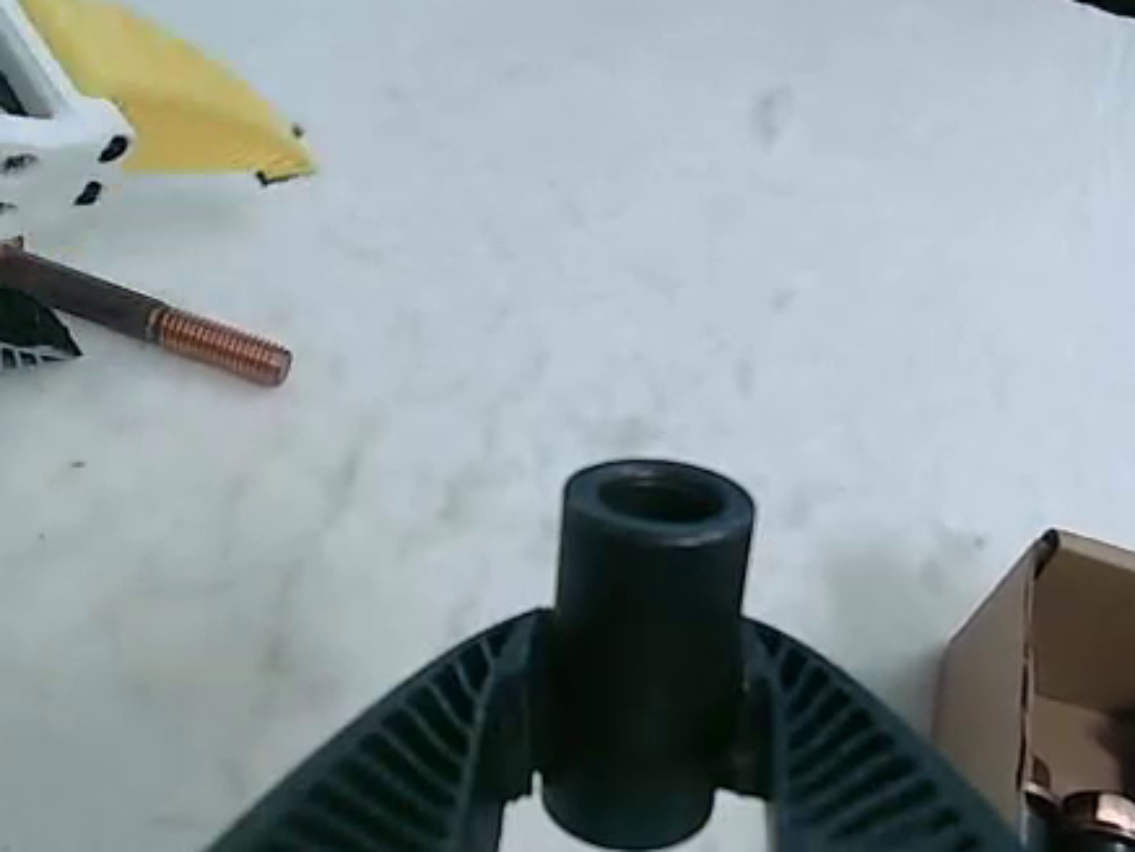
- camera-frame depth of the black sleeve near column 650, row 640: 12cm
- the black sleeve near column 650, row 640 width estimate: 2cm
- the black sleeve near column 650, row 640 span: 4cm
